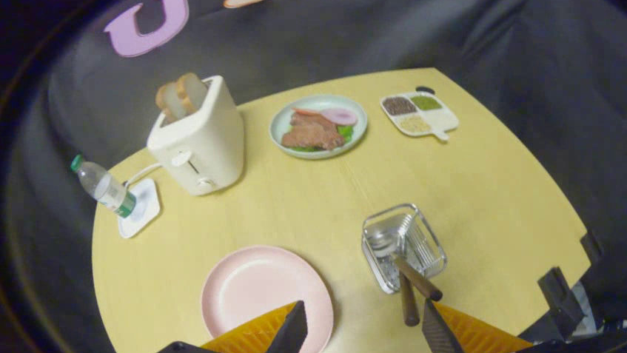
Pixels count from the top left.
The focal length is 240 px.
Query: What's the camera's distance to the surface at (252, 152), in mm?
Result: 517 millimetres.
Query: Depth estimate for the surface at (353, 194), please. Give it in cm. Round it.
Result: 42 centimetres.
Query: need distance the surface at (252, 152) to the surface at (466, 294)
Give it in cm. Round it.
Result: 51 centimetres.
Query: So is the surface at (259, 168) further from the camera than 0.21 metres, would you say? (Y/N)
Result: Y.
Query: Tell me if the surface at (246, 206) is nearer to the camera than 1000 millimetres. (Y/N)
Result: Y.
